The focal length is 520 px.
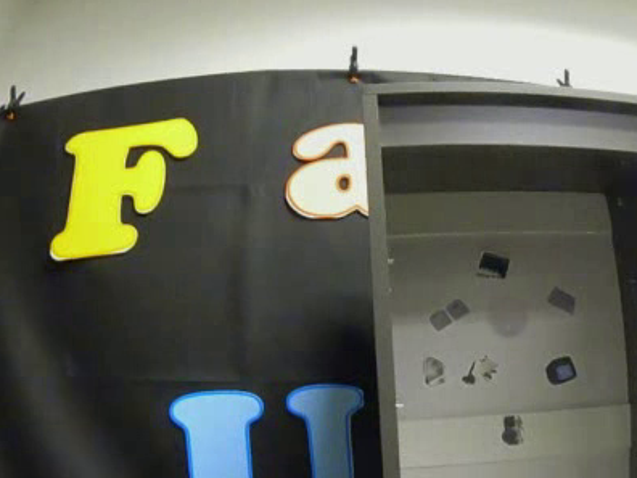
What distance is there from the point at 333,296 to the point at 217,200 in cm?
29.1

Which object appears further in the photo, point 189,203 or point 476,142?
point 189,203

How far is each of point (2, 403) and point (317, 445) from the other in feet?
1.870

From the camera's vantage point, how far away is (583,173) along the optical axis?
62.8cm

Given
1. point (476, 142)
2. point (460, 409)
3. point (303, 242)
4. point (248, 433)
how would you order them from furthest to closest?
point (303, 242) > point (248, 433) > point (460, 409) > point (476, 142)

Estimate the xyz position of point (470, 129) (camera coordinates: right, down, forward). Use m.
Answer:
(0.156, -0.140, 0.528)

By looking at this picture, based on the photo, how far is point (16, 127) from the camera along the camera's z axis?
3.194ft

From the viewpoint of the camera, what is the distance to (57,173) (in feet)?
3.064

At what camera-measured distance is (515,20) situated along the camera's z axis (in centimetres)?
112.3

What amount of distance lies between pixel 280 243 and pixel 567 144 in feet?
1.717

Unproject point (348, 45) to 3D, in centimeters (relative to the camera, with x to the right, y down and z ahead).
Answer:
(5.2, -50.1, 108.8)

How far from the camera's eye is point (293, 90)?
1.038m

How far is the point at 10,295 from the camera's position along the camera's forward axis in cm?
81.9

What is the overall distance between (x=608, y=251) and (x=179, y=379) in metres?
0.733

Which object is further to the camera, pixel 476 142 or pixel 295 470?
pixel 295 470

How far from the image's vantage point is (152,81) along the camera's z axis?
1.045m

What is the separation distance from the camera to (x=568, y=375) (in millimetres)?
661
